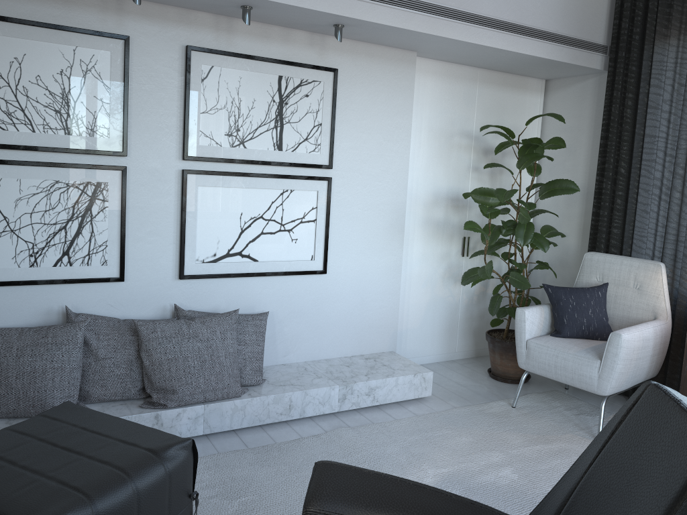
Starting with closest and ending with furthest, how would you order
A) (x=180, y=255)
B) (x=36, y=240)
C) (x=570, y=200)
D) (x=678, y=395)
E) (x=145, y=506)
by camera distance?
(x=678, y=395)
(x=145, y=506)
(x=36, y=240)
(x=180, y=255)
(x=570, y=200)

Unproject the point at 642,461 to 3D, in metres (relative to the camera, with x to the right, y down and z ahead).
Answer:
(0.53, 0.40, 1.05)

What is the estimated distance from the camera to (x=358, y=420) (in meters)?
2.87

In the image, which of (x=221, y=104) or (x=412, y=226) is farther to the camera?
(x=412, y=226)

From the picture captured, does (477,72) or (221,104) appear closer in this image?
(221,104)

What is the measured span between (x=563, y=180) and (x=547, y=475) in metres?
1.58

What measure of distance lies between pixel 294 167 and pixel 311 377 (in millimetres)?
1070

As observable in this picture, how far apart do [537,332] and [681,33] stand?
5.61 feet

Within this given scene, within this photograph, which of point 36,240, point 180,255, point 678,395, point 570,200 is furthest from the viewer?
point 570,200

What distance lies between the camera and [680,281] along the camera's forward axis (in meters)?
3.09

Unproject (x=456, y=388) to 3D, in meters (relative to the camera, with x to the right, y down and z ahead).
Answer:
(0.65, 0.88, 3.39)

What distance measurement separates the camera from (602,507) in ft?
3.59

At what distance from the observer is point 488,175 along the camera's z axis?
12.7 feet

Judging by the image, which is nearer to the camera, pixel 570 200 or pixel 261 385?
pixel 261 385

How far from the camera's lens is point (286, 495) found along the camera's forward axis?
2.17m

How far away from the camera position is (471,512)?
138cm

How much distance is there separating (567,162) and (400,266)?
1360 millimetres

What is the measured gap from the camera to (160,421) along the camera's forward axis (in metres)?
2.49

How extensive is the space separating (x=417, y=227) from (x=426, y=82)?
2.86 feet

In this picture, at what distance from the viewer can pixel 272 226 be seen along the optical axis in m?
3.03

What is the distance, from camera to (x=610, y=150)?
3421mm

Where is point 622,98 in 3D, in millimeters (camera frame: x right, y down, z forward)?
(1598, -771, 3399)

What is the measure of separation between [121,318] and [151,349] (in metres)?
0.29
